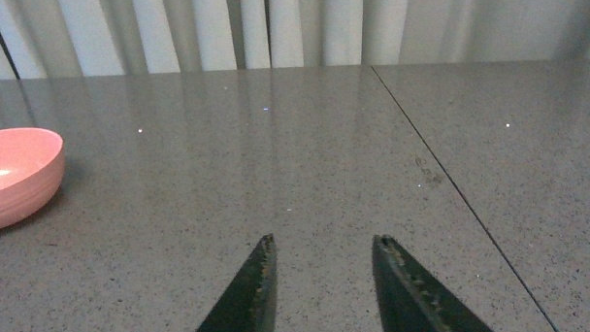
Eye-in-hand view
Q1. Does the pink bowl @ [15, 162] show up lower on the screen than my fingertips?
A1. no

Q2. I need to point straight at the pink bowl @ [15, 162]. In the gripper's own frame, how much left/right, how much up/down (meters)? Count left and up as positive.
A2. [+0.293, -0.141]

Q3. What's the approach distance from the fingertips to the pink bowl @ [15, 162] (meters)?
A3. 0.275

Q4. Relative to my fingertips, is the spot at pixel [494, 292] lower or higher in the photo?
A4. lower

